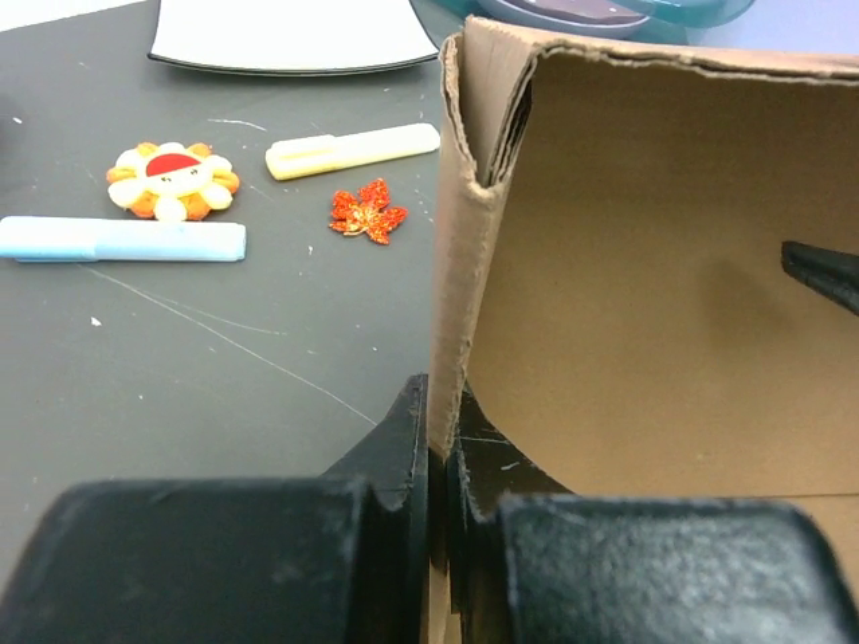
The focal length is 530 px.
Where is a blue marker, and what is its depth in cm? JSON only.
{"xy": [28, 238], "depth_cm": 25.7}
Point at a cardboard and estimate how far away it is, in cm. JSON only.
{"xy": [622, 318], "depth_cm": 17.1}
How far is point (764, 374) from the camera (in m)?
0.181
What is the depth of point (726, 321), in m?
0.173
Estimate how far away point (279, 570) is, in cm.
3.1
